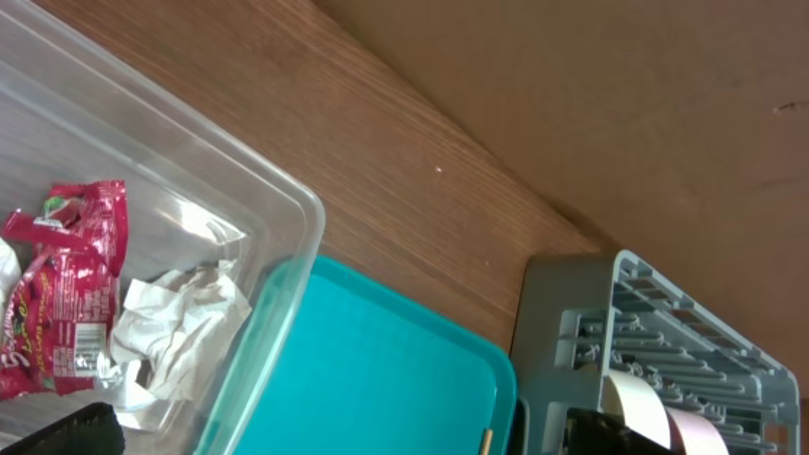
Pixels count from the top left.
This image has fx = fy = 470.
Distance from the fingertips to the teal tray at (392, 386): 0.346 metres.
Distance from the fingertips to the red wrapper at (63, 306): 0.256 metres.
